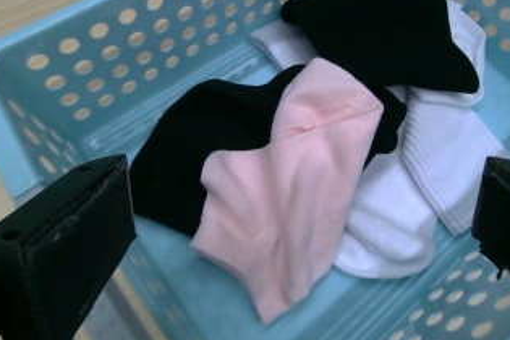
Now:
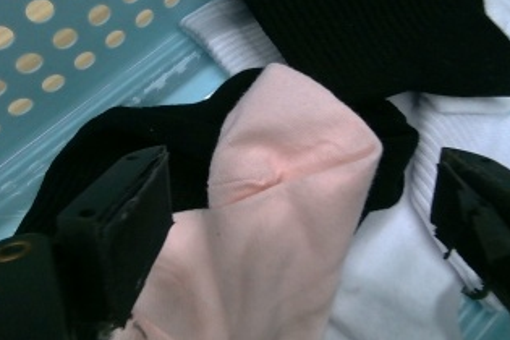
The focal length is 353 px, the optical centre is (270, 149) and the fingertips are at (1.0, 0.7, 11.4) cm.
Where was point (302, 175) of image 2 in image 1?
[333, 122]
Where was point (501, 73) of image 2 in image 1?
[461, 77]
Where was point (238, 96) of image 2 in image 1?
[291, 79]
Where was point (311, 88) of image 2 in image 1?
[340, 72]
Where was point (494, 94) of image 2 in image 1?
[457, 91]
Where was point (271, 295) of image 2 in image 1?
[310, 196]
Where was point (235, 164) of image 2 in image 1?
[291, 113]
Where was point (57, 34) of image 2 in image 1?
[186, 29]
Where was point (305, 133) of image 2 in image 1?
[336, 98]
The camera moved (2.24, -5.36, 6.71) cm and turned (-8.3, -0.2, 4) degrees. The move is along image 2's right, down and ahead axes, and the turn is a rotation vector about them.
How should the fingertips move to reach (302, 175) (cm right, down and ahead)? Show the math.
Match in image 1: (333, 122)
Lens distortion: small
Without the rotation = (333, 122) rotated by (8.3, 0.2, -4) degrees = (332, 65)
Shift in y = 65 - 175 = -110 px
Pixels from centre = 65 - 149 = -84 px
Depth = (focal length * move down - pixels from centre * move ahead) / shift = (353 * (-5.36) - (-84) * 6.71) / (-110) = (-1892.08 - (-563.64)) / (-110) = -1328.44 / (-110) = 12.1 cm
Right of the camera = (x - centre x) * depth / focal length = (302 - 270) * 12.1 / 353 = 1.1 cm
Down from the camera = (y - centre y) * depth / focal length = (175 - 149) * 12.1 / 353 = 0.9 cm
Offset = (right, down, depth) - fingertips = (1.1, 0.9, 12.1) - (1.0, 0.7, 11.4) = (0.1, 0.2, 0.7) cm
Between the fingers? maybe
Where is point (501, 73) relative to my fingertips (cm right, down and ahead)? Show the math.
Match in image 1: (461, 77)
Lens distortion: small
Without the rotation = (461, 77) rotated by (8.3, 0.2, -4) degrees = (464, 7)
Shift in y = 7 - 73 = -66 px
Pixels from centre = 7 - 149 = -142 px
Depth = (focal length * move down - pixels from centre * move ahead) / shift = (353 * (-5.36) - (-142) * 6.71) / (-66) = (-1892.08 - (-952.82)) / (-66) = -939.26 / (-66) = 14.2 cm
Right of the camera = (x - centre x) * depth / focal length = (501 - 270) * 14.2 / 353 = 9.3 cm
Down from the camera = (y - centre y) * depth / focal length = (73 - 149) * 14.2 / 353 = -3.1 cm
Offset = (right, down, depth) - fingertips = (9.3, -3.1, 14.2) - (1.0, 0.7, 11.4) = (8.3, -3.8, 2.8) cm
Between the fingers? no
